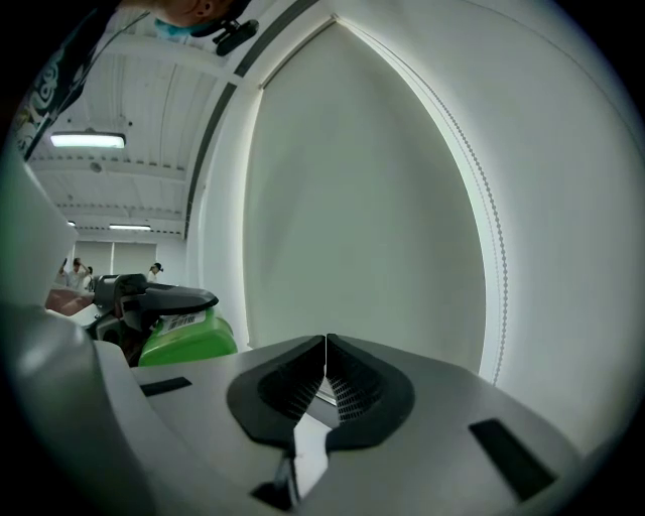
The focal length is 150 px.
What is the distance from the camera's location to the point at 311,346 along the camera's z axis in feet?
0.293

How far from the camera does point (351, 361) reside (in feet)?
0.253

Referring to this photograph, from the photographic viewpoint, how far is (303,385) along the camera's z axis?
0.260ft

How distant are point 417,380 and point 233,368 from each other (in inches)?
3.34

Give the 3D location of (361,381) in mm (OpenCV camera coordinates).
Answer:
(21, 67, 68)

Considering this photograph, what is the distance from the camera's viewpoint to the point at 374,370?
2.42 inches

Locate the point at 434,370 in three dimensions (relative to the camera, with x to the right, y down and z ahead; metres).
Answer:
(0.054, 0.055, 0.054)

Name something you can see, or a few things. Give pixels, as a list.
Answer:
- white blind [362,201]

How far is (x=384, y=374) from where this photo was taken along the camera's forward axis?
0.058 meters

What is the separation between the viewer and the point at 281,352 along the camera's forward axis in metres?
0.079

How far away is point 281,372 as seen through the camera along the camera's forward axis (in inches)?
2.52

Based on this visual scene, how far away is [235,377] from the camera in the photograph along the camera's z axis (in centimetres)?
5.1
